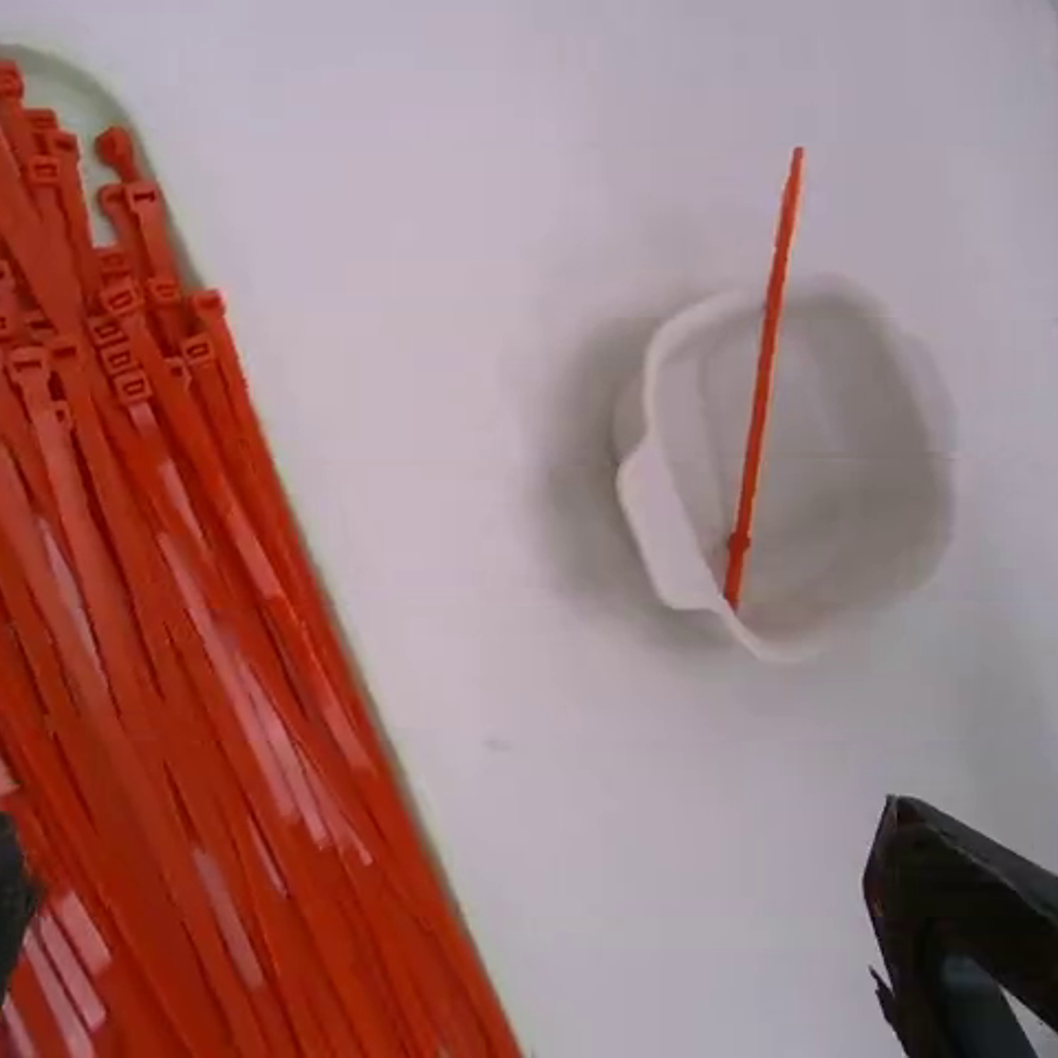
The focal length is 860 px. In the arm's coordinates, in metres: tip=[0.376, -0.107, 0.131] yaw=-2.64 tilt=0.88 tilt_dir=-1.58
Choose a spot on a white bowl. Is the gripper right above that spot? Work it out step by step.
White bowl: pixel (878, 466)
Spot straight below the gripper: (152, 817)
Error right in the picture ≈ 0.334 m
Error up in the picture ≈ 0.158 m
Picture right, in the arm's axes = (cos(yaw), sin(yaw)) = (cos(-2.64), sin(-2.64)) = (-0.877, -0.481)
Picture up, in the arm's axes = (-sin(yaw), cos(yaw)) = (0.481, -0.877)
Move = error right * picture right + error up * picture up = 0.334 * (-0.877, -0.481) + 0.158 * (0.481, -0.877) = (-0.217, -0.299) m
Target = tip + move = (0.376, -0.107) + (-0.217, -0.299) = (0.159, -0.406) m
Distance to move = sqrt((-0.217)^2 + (-0.299)^2) = 0.369 m
Lined up (within 0.02 m)? 0.369 >= 0.02, so no
